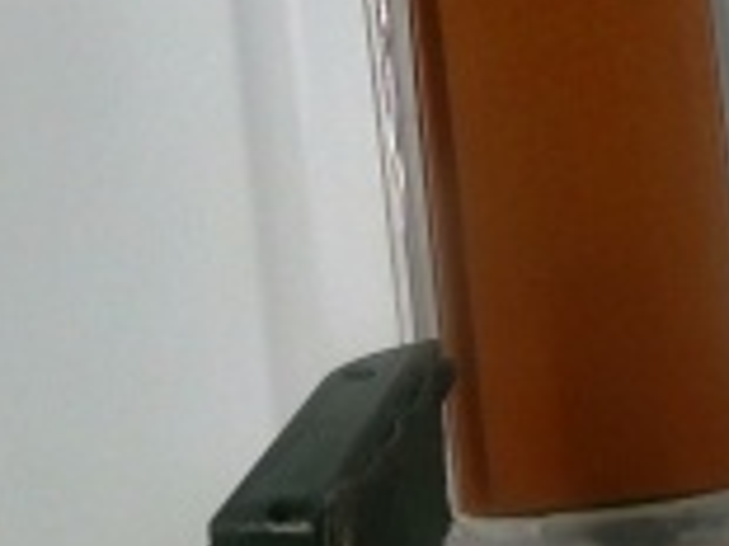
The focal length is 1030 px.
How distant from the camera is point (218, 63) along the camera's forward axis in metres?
0.237

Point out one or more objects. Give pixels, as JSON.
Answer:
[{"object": "brown box", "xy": [571, 143]}]

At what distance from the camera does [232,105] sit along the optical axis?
0.770 ft

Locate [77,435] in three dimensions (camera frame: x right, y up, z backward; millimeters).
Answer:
(-57, -34, -228)

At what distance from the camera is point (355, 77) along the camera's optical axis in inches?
9.13

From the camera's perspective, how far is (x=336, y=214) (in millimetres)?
228

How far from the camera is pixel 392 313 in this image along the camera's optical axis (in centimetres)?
22.3

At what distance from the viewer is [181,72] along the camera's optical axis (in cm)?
23.7

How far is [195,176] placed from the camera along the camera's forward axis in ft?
0.766

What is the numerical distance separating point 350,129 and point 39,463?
9.5cm

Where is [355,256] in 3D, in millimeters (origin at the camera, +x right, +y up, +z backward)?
(-1, 3, -226)

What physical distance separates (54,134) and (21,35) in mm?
22

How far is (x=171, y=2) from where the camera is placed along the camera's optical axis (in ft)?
0.788

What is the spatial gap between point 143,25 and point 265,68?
27mm

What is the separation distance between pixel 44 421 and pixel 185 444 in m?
0.029
